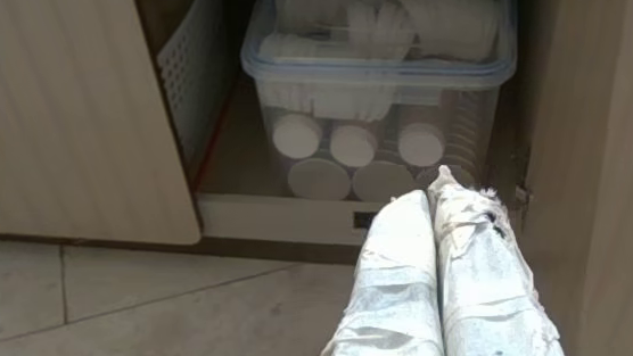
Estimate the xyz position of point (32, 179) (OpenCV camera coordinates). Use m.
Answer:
(-0.353, 0.004, 0.949)

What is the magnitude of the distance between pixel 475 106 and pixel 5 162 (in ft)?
1.875

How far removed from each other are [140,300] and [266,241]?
7.37 inches

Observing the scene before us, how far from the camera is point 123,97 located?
2.699 feet

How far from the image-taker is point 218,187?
1004 mm

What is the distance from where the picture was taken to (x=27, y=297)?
1.012 meters

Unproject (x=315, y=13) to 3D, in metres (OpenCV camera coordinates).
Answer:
(0.001, -0.207, 0.960)

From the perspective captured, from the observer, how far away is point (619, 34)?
20.23 inches

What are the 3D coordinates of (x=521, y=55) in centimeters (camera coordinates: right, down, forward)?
(24.8, -14.6, 88.3)

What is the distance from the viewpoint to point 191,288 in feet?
3.299

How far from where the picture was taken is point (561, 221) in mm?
663

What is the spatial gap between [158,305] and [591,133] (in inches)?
24.69

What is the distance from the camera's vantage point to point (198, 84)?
1.029m

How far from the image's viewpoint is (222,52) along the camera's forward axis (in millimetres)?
1109

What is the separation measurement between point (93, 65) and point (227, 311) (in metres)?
0.358

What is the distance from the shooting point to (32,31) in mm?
778

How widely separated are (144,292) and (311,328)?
9.38 inches

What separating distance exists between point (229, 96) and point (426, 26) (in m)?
0.362
